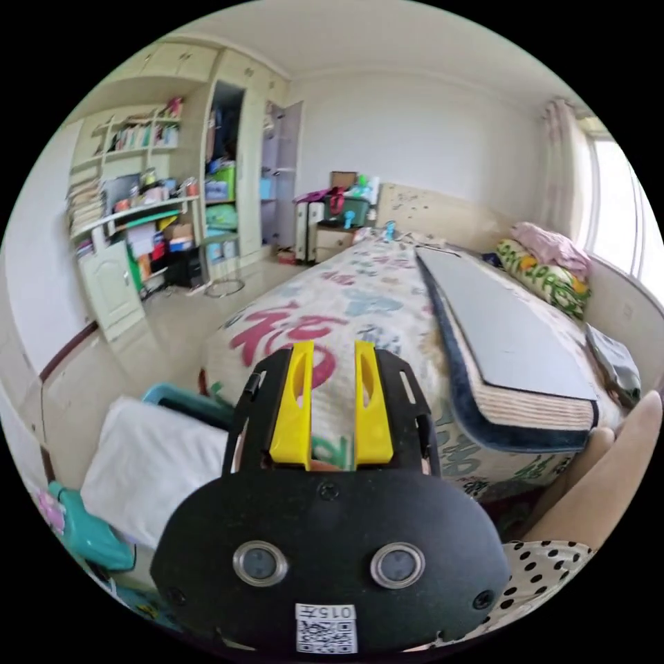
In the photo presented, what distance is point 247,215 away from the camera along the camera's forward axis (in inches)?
89.76

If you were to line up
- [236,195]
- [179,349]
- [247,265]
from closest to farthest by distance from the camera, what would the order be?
[179,349] → [236,195] → [247,265]

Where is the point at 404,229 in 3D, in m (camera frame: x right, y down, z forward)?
(0.971, -1.576, 2.433)

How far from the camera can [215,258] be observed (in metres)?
2.158

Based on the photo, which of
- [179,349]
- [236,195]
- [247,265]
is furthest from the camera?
[247,265]

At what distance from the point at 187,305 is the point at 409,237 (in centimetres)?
262.3

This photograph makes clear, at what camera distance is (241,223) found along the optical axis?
7.341 ft

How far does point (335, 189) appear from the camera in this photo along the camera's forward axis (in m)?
2.315

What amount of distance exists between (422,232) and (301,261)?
5.981 feet

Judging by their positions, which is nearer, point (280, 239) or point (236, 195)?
point (236, 195)

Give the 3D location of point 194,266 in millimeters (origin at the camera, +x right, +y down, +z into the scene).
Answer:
(-1702, -865, 1857)

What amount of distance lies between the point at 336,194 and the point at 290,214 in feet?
3.064

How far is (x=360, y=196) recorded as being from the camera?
224.1cm

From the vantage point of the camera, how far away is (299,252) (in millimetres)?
2707

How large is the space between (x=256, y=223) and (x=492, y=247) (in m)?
3.492

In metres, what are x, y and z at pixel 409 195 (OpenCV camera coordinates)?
(1.038, -2.036, 2.195)

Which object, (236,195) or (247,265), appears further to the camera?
(247,265)

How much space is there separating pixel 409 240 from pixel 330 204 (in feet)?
4.178

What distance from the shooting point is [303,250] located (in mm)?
2675

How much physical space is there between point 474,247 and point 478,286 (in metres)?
1.993

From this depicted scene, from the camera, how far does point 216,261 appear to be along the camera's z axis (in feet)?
7.079

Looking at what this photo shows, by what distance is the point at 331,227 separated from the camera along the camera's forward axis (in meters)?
2.401
